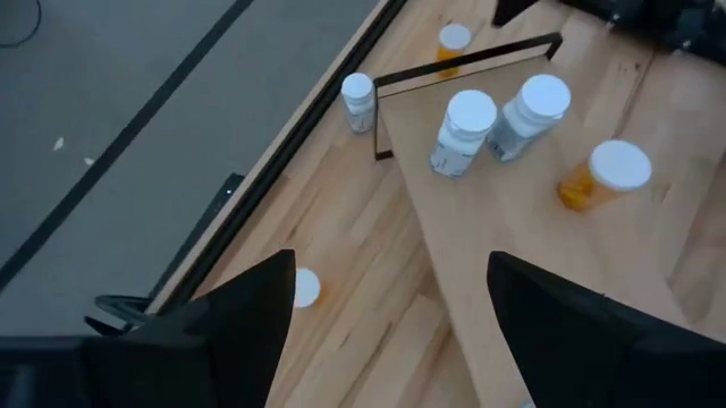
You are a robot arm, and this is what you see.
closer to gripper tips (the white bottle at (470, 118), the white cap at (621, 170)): The white bottle
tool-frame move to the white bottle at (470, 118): Right 7.2 cm, then up 2.3 cm, then forward 20.2 cm
